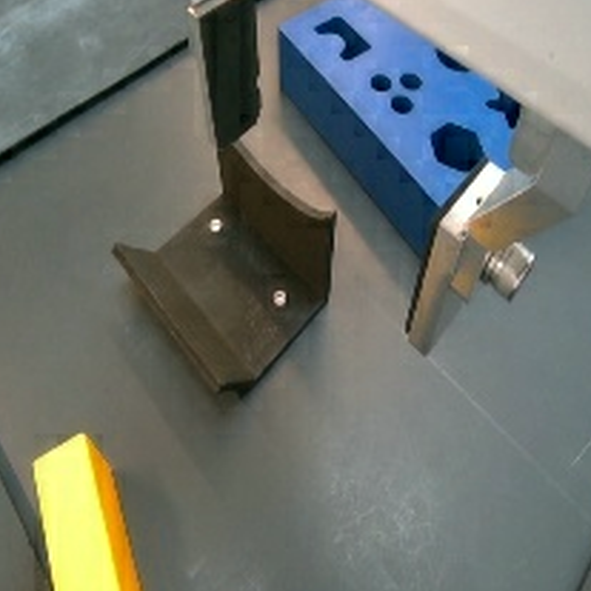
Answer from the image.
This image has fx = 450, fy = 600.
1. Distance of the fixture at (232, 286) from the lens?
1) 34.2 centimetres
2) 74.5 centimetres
1) 34.2 centimetres
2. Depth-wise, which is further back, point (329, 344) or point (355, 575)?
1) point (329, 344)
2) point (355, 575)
1) point (329, 344)
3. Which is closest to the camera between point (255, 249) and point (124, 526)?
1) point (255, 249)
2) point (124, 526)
2) point (124, 526)
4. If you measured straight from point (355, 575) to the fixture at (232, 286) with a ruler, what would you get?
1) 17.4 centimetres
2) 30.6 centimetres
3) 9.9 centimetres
1) 17.4 centimetres
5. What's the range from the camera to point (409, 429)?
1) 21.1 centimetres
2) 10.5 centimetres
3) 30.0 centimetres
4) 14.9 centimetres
3) 30.0 centimetres
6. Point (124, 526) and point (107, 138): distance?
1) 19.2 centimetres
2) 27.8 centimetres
2) 27.8 centimetres
